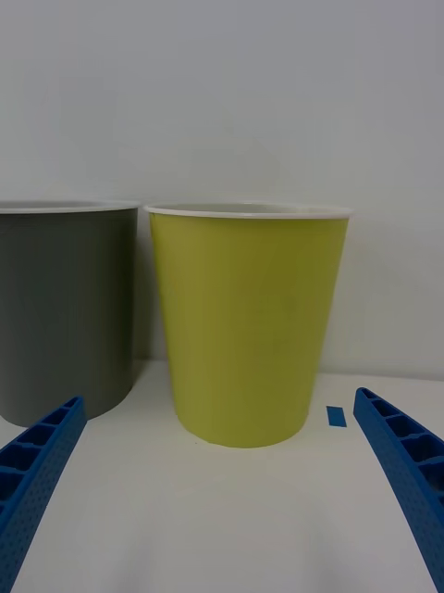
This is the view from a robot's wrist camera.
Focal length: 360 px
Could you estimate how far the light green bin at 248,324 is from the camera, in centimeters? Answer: 31.4 cm
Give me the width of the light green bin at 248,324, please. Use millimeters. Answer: 162 mm
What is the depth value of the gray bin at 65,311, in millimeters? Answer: 347 mm
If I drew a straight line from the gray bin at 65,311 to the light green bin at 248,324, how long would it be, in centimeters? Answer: 17.6 cm
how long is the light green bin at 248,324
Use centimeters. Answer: 27.8 cm
